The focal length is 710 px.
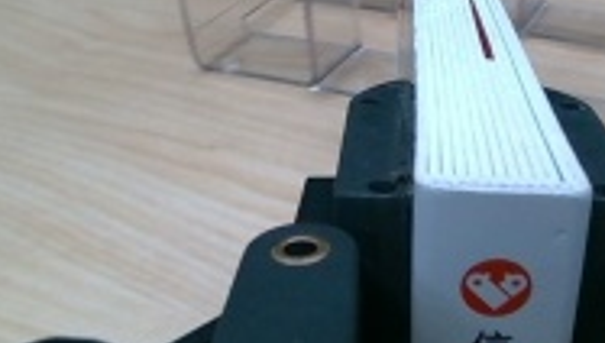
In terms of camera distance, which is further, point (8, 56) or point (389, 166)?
point (8, 56)

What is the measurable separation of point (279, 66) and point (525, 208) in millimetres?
336

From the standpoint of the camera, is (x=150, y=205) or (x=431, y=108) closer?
(x=431, y=108)

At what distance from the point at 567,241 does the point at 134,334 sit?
21.6cm

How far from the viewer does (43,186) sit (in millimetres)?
339

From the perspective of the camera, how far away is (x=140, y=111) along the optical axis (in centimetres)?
38.1

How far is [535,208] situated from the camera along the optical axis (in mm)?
69

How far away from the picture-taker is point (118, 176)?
337mm

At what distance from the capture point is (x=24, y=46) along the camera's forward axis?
45.8cm

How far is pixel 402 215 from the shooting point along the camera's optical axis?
7.9 centimetres

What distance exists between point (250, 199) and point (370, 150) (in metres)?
0.224

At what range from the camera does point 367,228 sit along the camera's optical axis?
80 millimetres

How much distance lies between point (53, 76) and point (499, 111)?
0.380 metres

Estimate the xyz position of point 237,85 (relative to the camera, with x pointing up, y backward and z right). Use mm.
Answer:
(47, -388, -34)

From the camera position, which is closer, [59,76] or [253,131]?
[253,131]

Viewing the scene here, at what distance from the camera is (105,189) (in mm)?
331

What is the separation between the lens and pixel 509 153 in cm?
7.4

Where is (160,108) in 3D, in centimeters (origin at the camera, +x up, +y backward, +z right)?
(3.4, -38.0, -7.2)

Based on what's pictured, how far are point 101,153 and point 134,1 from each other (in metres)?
0.180

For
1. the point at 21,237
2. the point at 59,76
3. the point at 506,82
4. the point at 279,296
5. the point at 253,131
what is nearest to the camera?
the point at 279,296

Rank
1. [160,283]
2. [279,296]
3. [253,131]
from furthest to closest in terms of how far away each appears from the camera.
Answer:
[253,131]
[160,283]
[279,296]

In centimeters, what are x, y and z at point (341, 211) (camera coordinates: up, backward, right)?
(-0.4, -8.0, 0.5)

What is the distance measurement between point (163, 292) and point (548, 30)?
25.8cm
